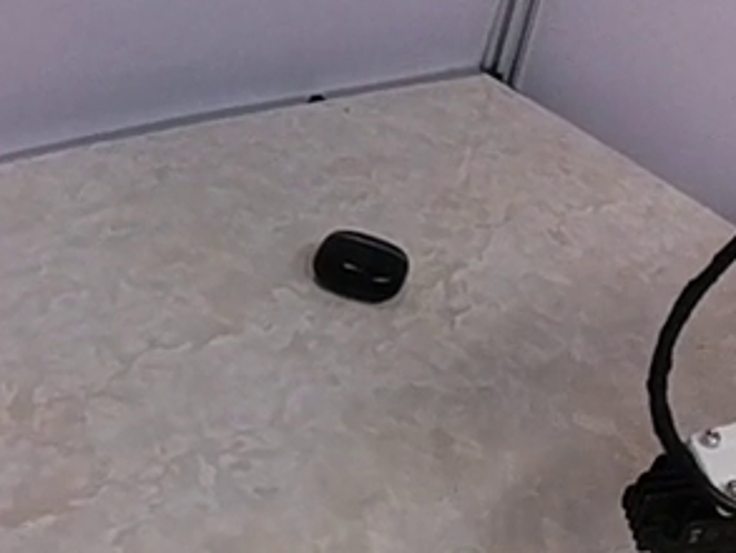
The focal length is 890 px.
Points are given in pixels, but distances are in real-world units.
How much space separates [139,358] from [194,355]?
0.029 metres

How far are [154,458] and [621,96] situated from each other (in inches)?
24.71

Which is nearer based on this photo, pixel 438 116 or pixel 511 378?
pixel 511 378

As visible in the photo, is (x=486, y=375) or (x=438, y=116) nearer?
(x=486, y=375)

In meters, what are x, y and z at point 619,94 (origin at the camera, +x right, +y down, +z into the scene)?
(0.249, -0.180, 0.843)

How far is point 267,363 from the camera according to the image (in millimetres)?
453

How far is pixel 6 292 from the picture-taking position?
455 mm

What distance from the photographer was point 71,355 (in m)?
0.427

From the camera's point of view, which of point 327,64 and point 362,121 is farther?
point 327,64

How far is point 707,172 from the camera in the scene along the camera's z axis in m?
0.790

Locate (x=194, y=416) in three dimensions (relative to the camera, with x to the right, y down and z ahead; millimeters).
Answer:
(-82, 66, 412)

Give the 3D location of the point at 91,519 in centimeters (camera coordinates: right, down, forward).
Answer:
(-11.5, 10.1, 35.0)

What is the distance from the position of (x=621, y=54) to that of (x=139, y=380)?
605mm

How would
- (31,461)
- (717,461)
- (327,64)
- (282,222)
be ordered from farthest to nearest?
1. (327,64)
2. (282,222)
3. (31,461)
4. (717,461)

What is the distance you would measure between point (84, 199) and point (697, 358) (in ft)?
1.309

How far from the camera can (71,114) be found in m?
0.624

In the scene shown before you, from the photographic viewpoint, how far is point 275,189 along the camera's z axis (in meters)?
0.597

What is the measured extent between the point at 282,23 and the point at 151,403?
0.404 m

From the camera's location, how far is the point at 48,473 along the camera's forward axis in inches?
14.34

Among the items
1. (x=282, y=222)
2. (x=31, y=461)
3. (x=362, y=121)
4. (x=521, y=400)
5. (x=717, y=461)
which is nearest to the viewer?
(x=717, y=461)

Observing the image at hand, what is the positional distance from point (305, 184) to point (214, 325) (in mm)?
170

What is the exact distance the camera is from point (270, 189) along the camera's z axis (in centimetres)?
59.5

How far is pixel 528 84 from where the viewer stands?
923mm
